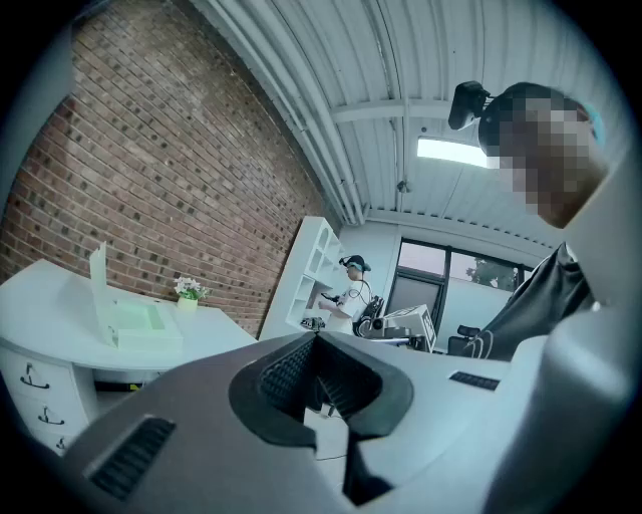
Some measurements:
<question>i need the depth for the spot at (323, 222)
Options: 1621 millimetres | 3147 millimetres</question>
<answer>1621 millimetres</answer>
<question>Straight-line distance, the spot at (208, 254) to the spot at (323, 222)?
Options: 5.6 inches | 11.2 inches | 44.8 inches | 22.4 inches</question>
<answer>44.8 inches</answer>
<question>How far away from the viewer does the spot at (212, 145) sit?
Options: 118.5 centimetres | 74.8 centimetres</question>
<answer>74.8 centimetres</answer>
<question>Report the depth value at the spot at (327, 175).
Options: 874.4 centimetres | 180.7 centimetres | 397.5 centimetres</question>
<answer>180.7 centimetres</answer>
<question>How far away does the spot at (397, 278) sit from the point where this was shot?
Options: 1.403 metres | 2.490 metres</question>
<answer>2.490 metres</answer>
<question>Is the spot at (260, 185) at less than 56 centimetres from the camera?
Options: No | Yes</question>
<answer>No</answer>
